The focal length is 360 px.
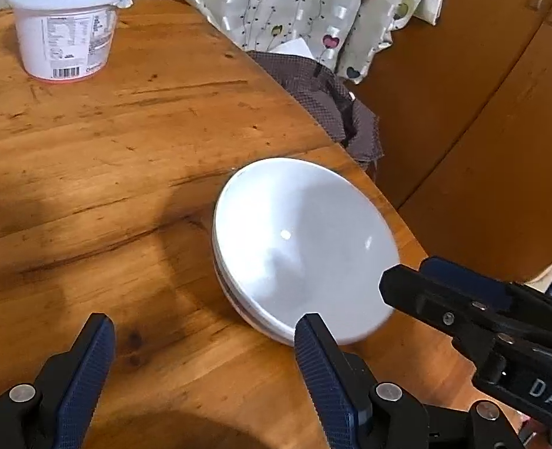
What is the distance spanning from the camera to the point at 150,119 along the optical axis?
0.283m

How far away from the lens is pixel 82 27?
234mm

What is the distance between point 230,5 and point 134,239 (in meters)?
0.549

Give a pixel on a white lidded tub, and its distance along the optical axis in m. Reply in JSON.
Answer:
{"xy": [66, 22], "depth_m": 0.222}

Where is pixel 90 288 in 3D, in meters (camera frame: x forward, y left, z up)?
(0.185, 0.105, -0.037)

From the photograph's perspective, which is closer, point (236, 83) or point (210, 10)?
point (236, 83)

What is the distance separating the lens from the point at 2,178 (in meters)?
0.196

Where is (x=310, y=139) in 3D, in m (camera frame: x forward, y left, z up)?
(0.351, -0.036, 0.083)

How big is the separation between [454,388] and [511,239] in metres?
0.726

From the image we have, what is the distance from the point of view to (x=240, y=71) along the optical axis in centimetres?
38.4

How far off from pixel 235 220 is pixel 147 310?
0.236ft

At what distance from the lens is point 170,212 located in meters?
0.237

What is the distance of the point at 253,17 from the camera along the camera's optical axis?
71.1cm

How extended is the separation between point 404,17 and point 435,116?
0.259 metres

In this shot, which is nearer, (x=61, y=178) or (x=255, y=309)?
(x=255, y=309)

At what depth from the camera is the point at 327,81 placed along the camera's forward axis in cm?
73.0

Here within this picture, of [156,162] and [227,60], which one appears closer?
[156,162]

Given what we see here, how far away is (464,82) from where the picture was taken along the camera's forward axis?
2.480ft
